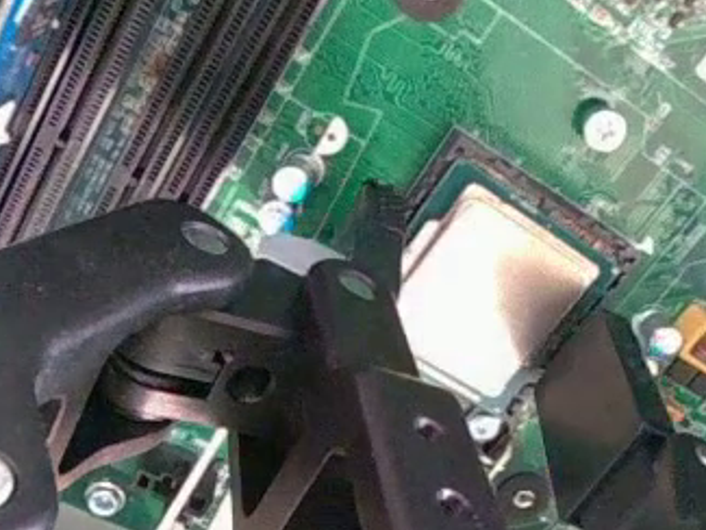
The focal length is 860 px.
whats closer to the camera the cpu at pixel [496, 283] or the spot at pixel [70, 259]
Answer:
spot at pixel [70, 259]
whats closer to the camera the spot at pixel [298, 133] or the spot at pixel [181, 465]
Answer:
spot at pixel [298, 133]
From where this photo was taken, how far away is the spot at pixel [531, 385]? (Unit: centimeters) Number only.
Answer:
16.8
